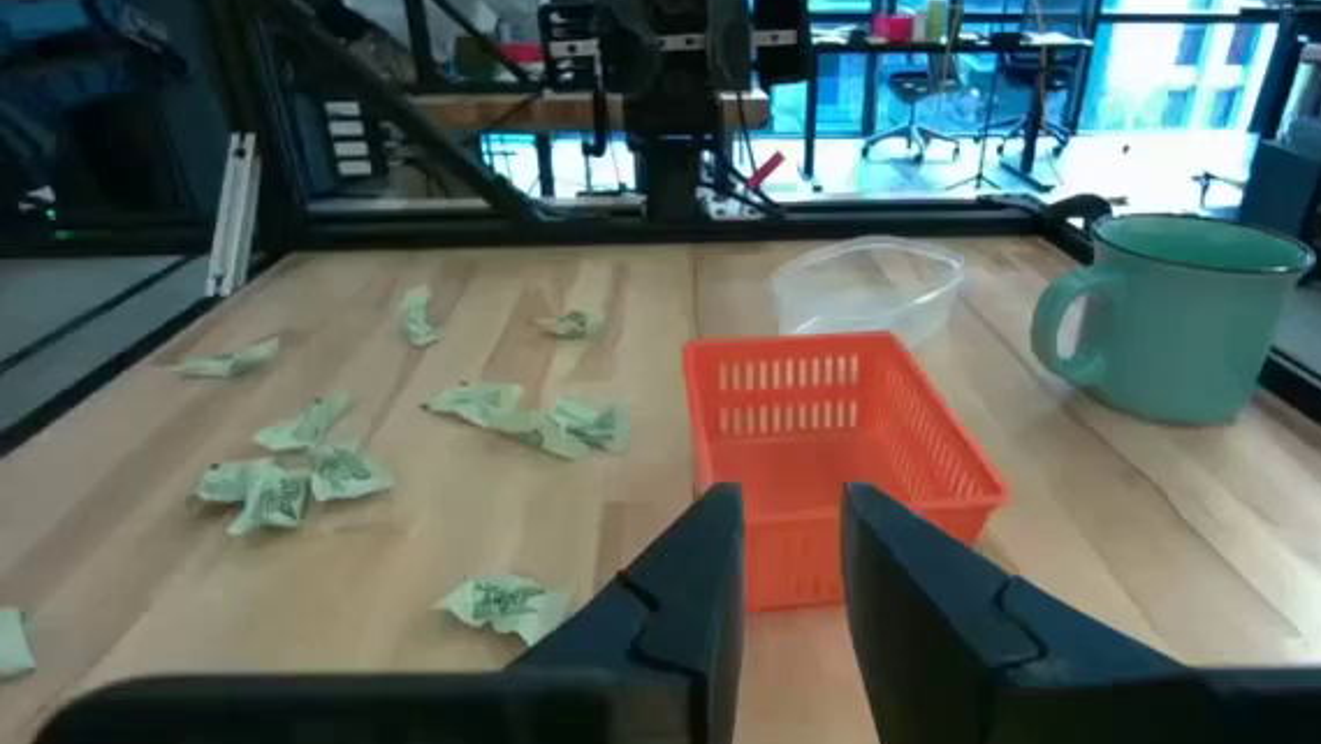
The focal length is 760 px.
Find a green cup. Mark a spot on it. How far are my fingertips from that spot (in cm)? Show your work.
Where the fingertips would meet: at (809, 522), depth: about 10.9 cm
Green cup: at (1178, 314), depth: about 39.6 cm
Forward = object depth - fingertip depth = 39.6 - 10.9 = 28.7 cm
Right of the fingertips: about 22.3 cm
Down from the fingertips: about -6.1 cm
Total distance = sqrt(forward^2 + right^2 + down^2) = sqrt(28.7^2 + 22.3^2 + (-6.1)^2) = 36.9 cm
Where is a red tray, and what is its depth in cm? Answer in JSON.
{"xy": [835, 434], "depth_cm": 41.0}
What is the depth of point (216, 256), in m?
0.61
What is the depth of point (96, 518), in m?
0.35
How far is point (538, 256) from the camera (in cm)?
69.6
